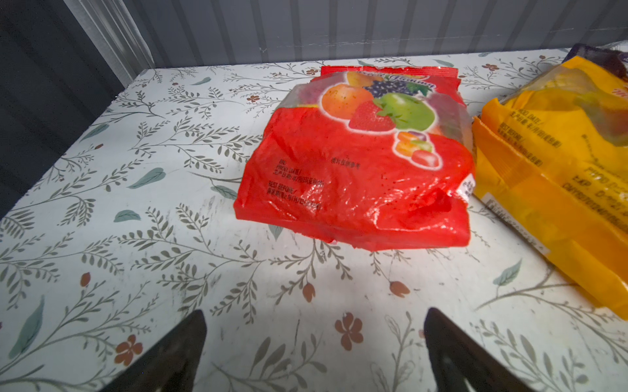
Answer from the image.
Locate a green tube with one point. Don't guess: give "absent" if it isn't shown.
absent
